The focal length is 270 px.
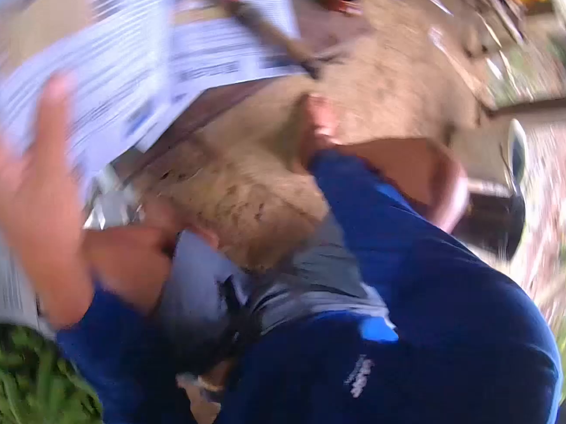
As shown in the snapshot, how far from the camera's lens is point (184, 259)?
363mm

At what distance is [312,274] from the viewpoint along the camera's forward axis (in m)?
0.45

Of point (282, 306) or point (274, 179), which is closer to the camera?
point (282, 306)

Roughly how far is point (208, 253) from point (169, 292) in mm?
136

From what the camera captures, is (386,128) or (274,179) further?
(386,128)

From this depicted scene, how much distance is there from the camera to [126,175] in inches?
16.59

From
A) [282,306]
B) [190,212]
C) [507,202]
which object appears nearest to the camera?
[282,306]

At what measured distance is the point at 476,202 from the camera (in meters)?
0.85

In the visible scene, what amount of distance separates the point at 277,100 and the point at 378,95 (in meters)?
0.37

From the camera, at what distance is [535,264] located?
6.043 ft

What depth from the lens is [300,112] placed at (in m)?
0.73

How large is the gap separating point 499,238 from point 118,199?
127.6cm

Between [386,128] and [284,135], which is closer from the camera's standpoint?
[284,135]

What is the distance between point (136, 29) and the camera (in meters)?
0.14

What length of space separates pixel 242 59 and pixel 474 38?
1.63 meters

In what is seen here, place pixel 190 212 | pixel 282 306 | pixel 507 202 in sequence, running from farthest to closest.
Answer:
pixel 507 202
pixel 190 212
pixel 282 306

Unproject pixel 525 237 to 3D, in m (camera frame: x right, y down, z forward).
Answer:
(2.064, 0.204, 1.575)

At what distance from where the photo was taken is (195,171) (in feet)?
2.13

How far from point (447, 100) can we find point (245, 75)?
3.379 ft

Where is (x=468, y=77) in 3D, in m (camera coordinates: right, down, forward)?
(1.001, -0.755, 1.072)

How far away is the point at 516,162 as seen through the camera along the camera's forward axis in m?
0.78

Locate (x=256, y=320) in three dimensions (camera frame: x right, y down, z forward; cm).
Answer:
(-4.2, 16.3, 37.8)

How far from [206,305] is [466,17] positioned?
2.03 metres
